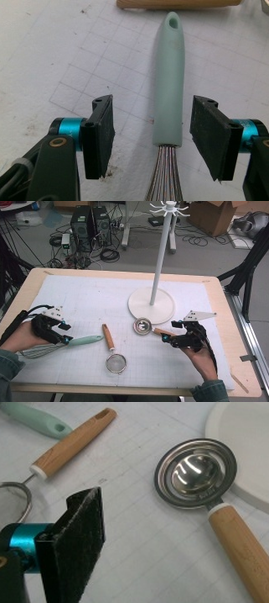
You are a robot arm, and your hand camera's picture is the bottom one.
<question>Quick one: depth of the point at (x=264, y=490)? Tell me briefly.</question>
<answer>The depth of the point at (x=264, y=490) is 19.1 cm.</answer>
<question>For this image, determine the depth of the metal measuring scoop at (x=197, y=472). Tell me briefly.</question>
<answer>From the lens, the metal measuring scoop at (x=197, y=472) is about 21.9 cm away.</answer>
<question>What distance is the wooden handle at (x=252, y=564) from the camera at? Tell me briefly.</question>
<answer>The distance from the camera to the wooden handle at (x=252, y=564) is 15.5 cm.</answer>
